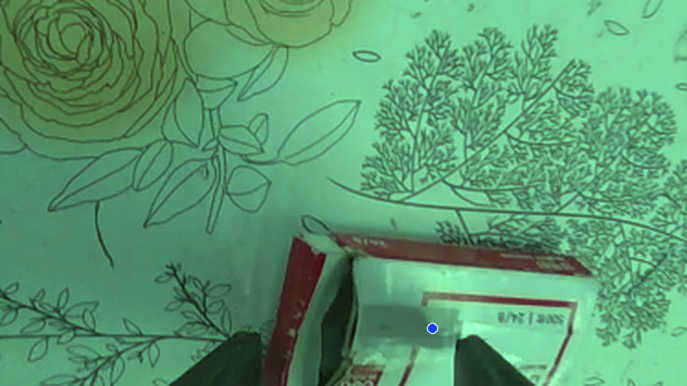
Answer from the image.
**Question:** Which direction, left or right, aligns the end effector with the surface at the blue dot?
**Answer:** Right.

